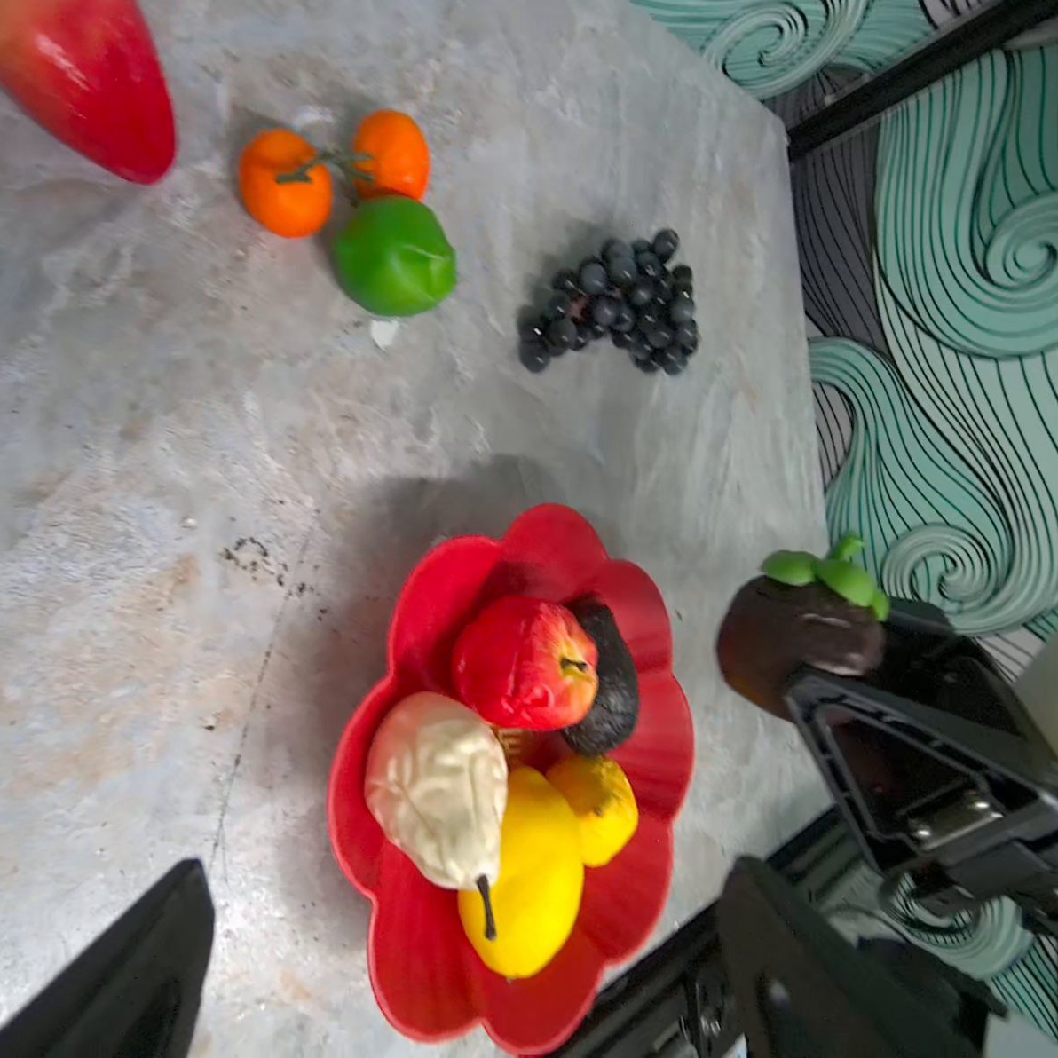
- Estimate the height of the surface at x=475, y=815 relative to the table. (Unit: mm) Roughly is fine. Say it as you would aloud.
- seventy-nine millimetres
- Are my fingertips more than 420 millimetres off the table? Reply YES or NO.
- NO
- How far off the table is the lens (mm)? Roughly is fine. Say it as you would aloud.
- two hundred eighty-one millimetres
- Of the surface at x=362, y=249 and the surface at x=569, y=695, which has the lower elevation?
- the surface at x=362, y=249
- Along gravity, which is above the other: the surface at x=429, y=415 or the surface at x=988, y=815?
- the surface at x=988, y=815
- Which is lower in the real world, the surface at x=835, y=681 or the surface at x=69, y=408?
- the surface at x=69, y=408
